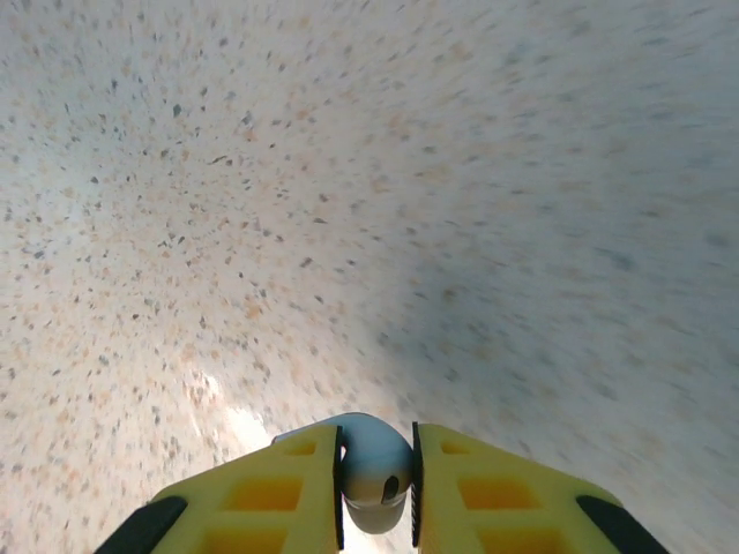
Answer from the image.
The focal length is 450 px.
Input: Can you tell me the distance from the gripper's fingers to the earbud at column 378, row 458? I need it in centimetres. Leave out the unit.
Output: 1.0
